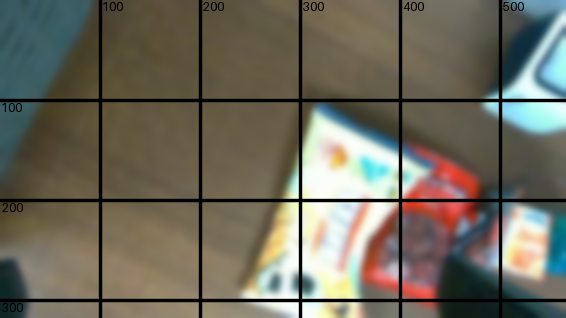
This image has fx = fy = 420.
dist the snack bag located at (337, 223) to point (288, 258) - 0.062 metres
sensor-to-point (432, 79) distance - 0.523 metres
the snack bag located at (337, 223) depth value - 0.445 metres
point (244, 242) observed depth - 0.461 metres
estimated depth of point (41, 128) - 0.413 metres
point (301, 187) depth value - 0.452 metres
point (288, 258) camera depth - 0.446 metres
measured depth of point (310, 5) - 0.489 metres
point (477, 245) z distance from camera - 0.502 metres
